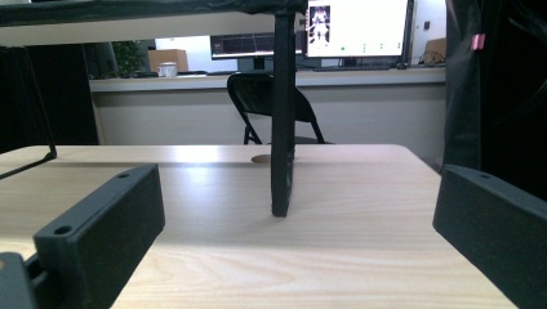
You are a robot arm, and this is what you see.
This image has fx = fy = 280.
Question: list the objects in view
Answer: gripper jaws, light wood table, black upright post, white and black crosspiece, folding chair, monitors, white mug, cardboard box, plant, black curtains, pink clip

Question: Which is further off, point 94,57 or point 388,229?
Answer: point 94,57

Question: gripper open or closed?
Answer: open

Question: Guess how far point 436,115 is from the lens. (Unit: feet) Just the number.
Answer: 5.0

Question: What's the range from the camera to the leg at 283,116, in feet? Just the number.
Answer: 1.1

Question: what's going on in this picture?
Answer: Two dark gripper jaws are spread apart over a light wood table, with a black upright post between them and a chair and desk with monitors behind.

